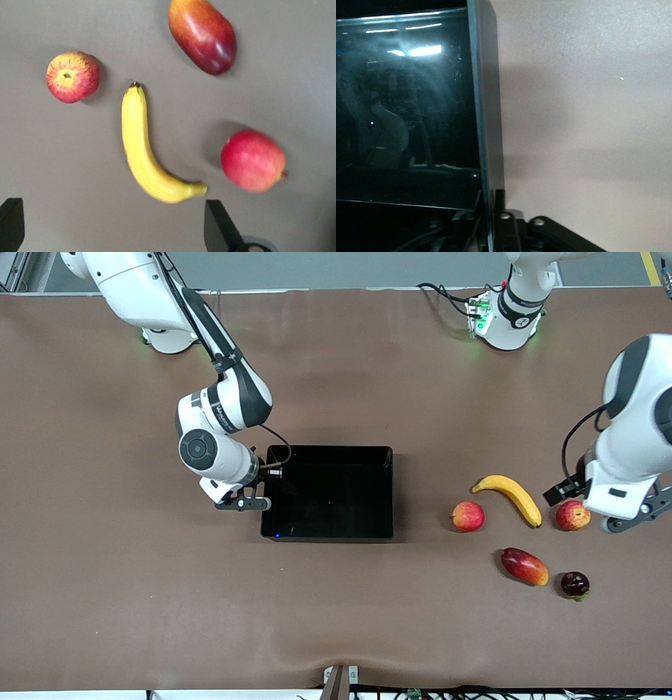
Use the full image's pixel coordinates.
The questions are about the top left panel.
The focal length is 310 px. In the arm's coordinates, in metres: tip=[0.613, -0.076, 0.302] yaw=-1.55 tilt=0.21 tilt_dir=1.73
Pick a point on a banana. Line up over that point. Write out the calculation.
Banana: pixel (146, 148)
Going straight down, the gripper lands at: (168, 116)
Offset right in the picture ≈ -0.029 m
Offset up in the picture ≈ -0.042 m
Picture right, in the arm's axes = (cos(yaw), sin(yaw)) = (cos(-1.55), sin(-1.55)) = (0.021, -1.000)
Picture up, in the arm's axes = (-sin(yaw), cos(yaw)) = (1.000, 0.021)
Move = offset right × picture right + offset up × picture up = -0.029 × (0.021, -1.000) + (-0.042) × (1.000, 0.021) = (-0.043, 0.028) m
New position = tip + move = (0.613, -0.076) + (-0.043, 0.028) = (0.570, -0.048) m
Distance to move = √((-0.043)² + 0.028²) = 0.051 m
Lined up already (within 0.02 m)? 0.051 ≥ 0.02, so no
